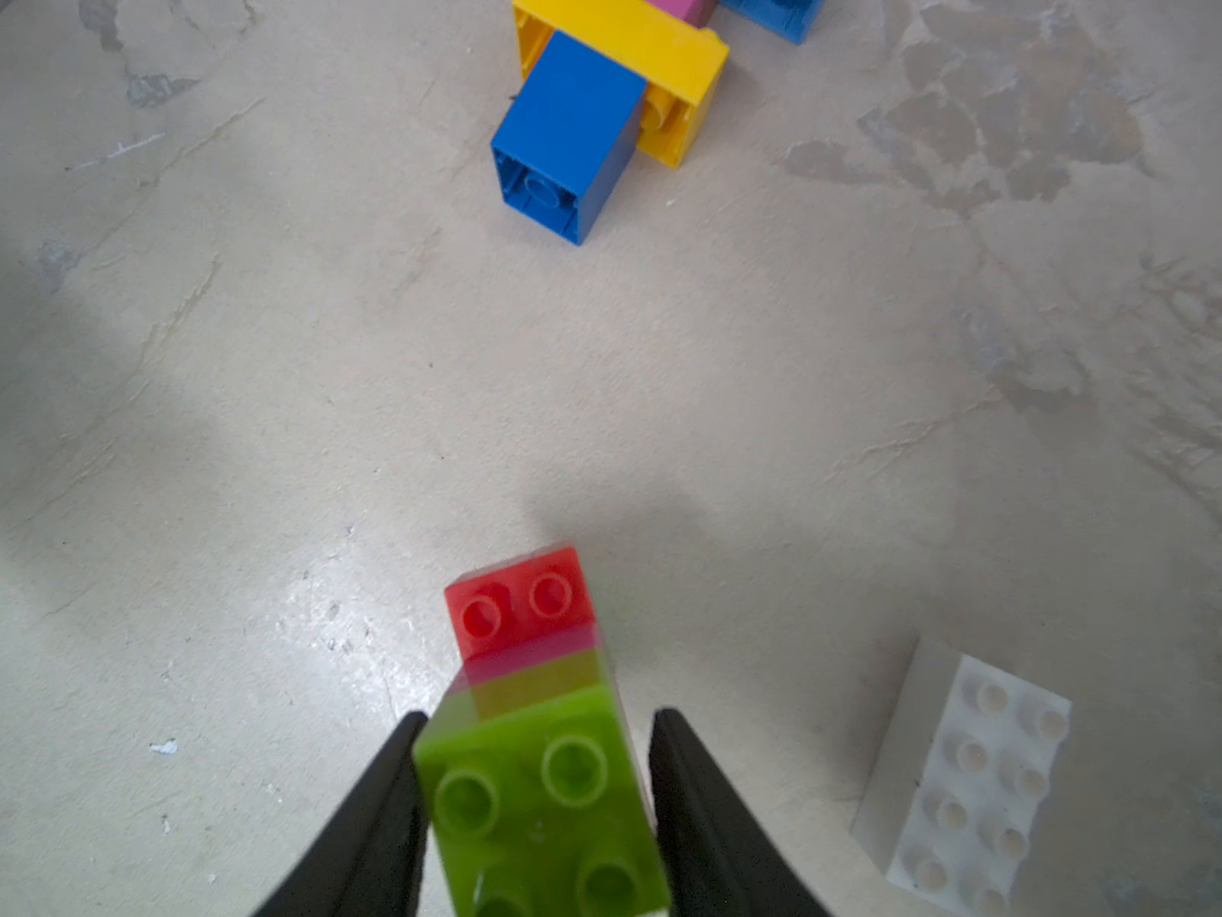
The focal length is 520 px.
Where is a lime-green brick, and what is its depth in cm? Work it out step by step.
Position in the image: (531, 793)
Edges: (434, 828), (637, 775)
Size in the image = sqrt((637 - 434)**2 + (828 - 775)**2) = 210 px
True size ~ 3.0 cm
Distance = focal length * true size / size in the image = 520 * 3.0 / 210 = 7.4 cm
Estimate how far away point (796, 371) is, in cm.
17.4
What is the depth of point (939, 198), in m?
0.175
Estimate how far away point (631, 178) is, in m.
0.181
